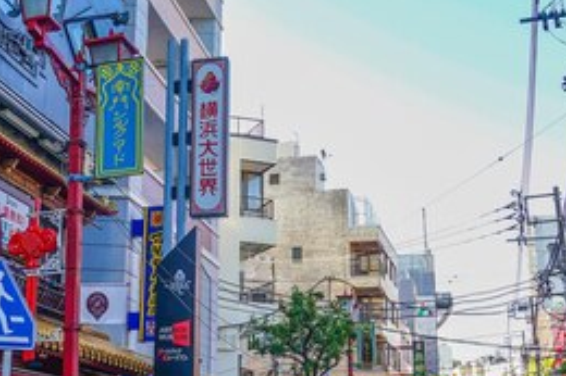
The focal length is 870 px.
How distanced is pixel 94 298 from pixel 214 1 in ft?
62.1

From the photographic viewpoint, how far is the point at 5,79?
17.7 m

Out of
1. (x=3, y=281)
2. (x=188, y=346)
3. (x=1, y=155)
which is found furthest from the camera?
(x=188, y=346)

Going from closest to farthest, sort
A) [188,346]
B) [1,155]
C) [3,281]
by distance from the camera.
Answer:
[3,281], [1,155], [188,346]

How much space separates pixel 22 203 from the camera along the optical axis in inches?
663

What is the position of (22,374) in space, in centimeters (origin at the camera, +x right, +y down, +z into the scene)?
(-514, 372, 1672)

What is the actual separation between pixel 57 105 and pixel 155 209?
3892 mm

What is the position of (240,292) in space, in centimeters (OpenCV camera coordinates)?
(-182, 434, 3642)

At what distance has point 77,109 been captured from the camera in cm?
892

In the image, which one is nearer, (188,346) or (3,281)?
(3,281)

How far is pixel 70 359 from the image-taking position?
8.33 metres

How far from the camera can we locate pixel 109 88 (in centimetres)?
1117

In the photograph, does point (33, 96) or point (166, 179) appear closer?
point (33, 96)

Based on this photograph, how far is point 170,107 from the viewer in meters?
23.6

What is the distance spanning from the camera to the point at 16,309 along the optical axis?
6.94 metres

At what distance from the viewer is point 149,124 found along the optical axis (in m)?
27.4

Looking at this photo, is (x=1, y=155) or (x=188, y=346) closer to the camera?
(x=1, y=155)

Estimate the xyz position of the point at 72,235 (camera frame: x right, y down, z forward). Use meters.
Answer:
(-2.11, 0.48, 8.58)

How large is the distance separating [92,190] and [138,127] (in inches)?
427

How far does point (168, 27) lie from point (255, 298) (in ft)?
48.4

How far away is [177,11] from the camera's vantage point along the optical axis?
98.4 feet

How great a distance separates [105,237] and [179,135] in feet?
11.3

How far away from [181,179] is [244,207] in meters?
18.2
